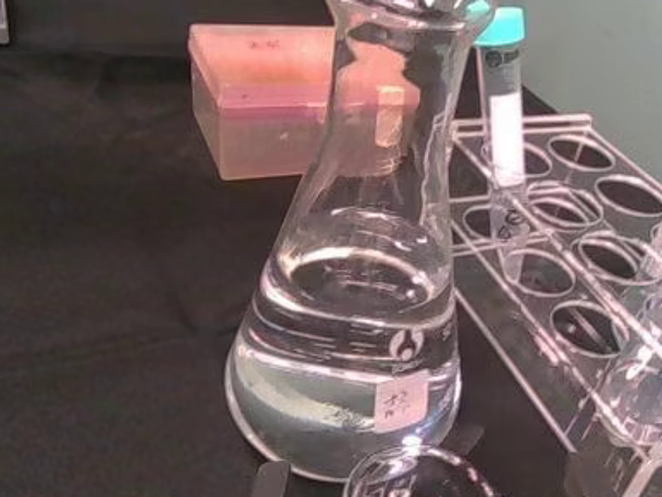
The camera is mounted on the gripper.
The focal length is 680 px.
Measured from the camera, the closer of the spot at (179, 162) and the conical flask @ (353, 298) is the conical flask @ (353, 298).
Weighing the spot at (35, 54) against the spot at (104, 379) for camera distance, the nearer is the spot at (104, 379).
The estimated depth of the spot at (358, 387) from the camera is 204 mm.
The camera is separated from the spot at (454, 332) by 219 mm.
